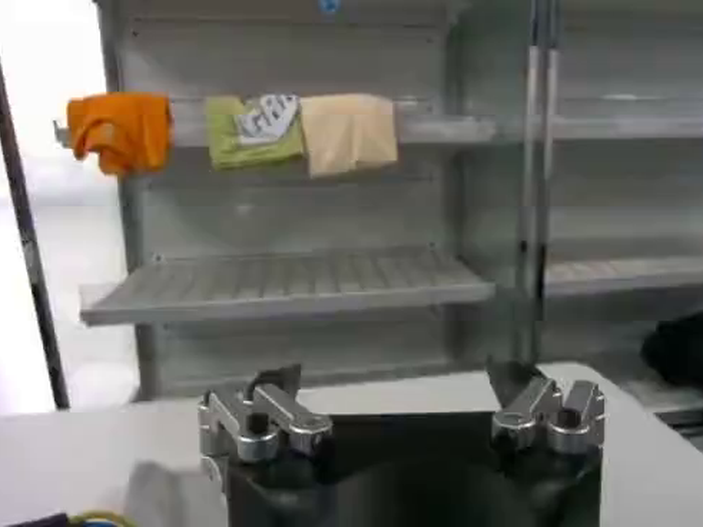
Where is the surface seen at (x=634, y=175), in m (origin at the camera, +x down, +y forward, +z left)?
(-0.282, 1.454, -0.909)

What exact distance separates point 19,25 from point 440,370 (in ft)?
5.210

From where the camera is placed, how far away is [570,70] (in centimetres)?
138.6

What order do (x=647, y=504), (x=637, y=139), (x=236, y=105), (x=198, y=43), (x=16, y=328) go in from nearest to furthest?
1. (x=647, y=504)
2. (x=236, y=105)
3. (x=637, y=139)
4. (x=198, y=43)
5. (x=16, y=328)

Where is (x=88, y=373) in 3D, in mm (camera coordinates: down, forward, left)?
(315, 1405, 754)

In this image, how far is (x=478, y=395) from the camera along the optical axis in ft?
1.636

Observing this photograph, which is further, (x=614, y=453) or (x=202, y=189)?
(x=202, y=189)

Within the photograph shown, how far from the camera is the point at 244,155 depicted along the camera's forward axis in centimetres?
97.4

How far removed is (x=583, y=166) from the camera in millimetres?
1434

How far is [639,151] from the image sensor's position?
1438mm

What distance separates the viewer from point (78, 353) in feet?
4.577

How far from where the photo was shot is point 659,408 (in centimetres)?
114.5

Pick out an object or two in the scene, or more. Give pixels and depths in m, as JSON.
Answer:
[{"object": "shelf", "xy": [281, 281], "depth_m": 1.170}]

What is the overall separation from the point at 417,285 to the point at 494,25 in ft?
2.000

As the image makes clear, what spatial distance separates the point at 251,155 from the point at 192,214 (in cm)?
47.7

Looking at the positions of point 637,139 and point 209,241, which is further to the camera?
point 209,241

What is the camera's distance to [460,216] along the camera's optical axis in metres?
1.386

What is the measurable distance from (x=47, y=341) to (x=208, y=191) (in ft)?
1.921
